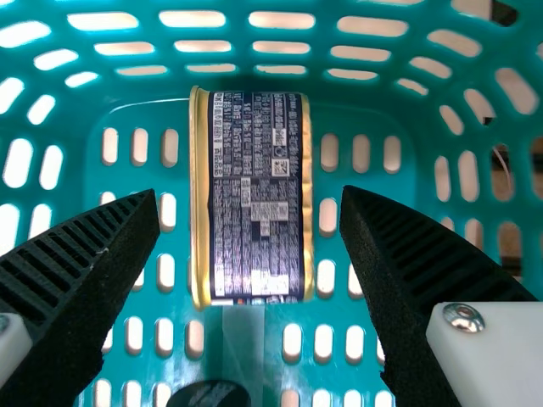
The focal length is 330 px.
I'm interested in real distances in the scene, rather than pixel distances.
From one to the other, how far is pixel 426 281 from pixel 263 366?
0.14 metres

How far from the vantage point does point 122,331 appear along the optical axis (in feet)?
0.64

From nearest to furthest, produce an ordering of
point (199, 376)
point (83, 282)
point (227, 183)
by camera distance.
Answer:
point (83, 282) → point (227, 183) → point (199, 376)

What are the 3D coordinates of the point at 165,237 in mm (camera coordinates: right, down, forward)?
(-63, 23, 196)

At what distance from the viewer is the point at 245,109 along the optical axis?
0.15m

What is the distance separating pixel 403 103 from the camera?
0.19 meters

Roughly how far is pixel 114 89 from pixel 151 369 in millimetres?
166

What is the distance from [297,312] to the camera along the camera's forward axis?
196 millimetres

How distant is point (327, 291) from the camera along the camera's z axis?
0.20 metres

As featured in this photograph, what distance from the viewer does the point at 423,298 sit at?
0.08 meters

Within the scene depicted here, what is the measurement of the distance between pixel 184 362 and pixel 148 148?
0.424ft

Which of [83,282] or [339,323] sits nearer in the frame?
[83,282]

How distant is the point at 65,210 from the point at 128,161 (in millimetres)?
45

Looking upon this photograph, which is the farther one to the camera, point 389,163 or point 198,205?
point 389,163

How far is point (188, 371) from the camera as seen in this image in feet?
0.64

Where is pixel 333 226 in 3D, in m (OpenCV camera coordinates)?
(0.037, 0.017, 0.197)

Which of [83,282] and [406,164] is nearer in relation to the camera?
[83,282]

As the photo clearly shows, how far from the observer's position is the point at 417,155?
197mm

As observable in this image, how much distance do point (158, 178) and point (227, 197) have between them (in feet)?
0.21

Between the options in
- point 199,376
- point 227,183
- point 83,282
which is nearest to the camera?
point 83,282

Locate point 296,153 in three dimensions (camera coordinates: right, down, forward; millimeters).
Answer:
(12, -21, 154)

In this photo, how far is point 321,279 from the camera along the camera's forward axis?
19.6cm

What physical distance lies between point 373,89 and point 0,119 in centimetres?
19.0
